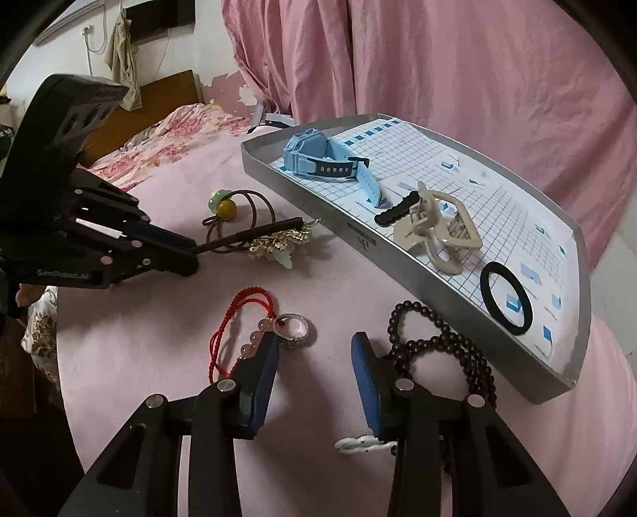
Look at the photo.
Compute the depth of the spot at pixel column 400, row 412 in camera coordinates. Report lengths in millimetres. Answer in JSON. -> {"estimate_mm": 67}
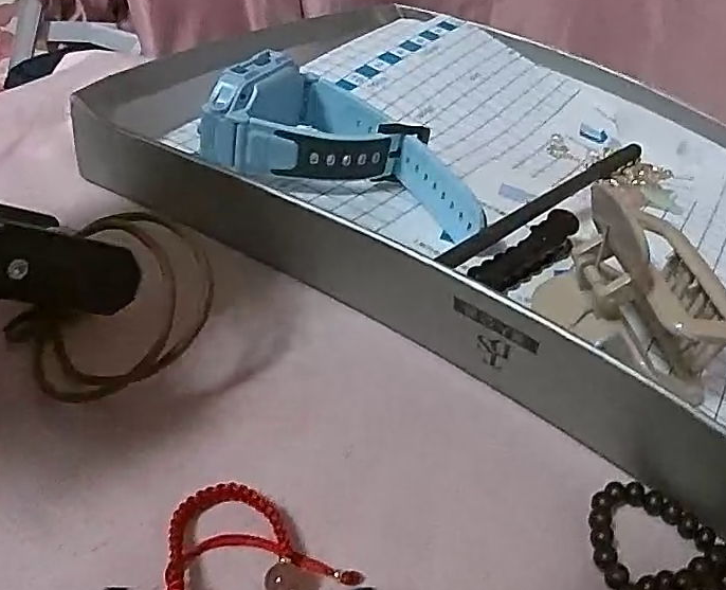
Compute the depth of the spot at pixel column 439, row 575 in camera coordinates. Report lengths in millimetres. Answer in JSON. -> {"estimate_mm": 128}
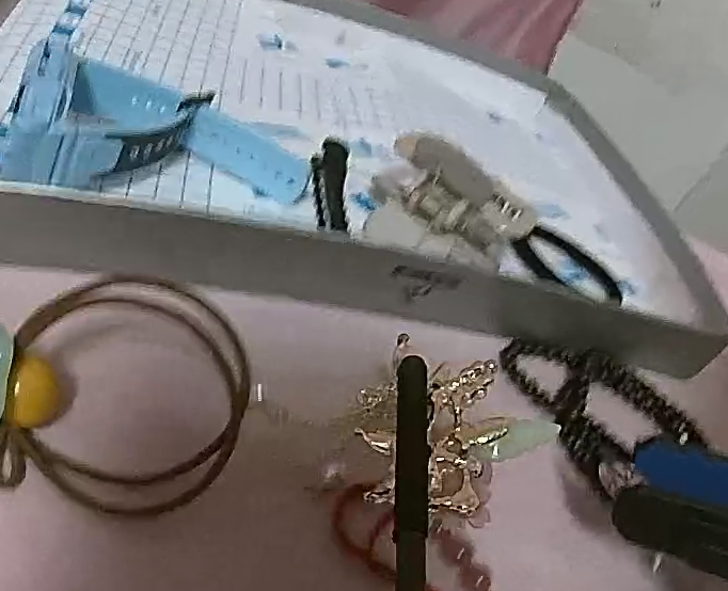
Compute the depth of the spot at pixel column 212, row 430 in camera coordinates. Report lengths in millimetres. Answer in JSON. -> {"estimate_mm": 163}
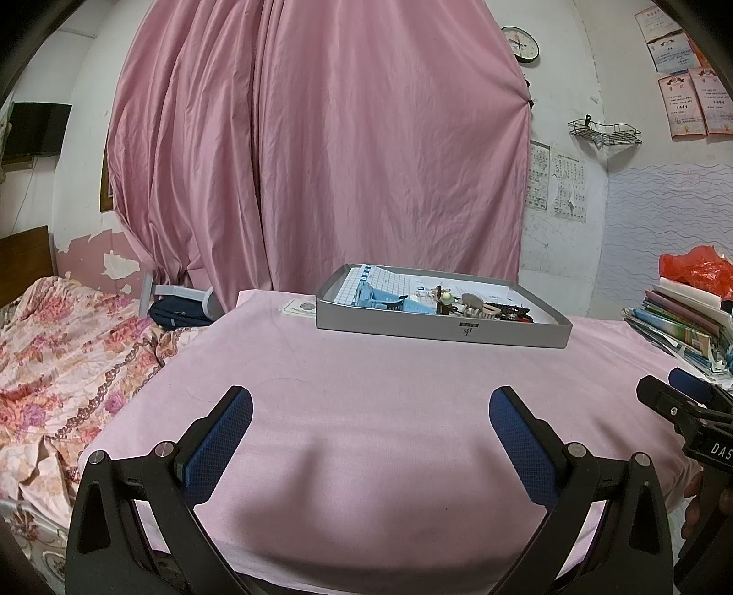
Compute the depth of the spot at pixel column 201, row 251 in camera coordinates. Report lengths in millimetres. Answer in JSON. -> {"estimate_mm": 716}
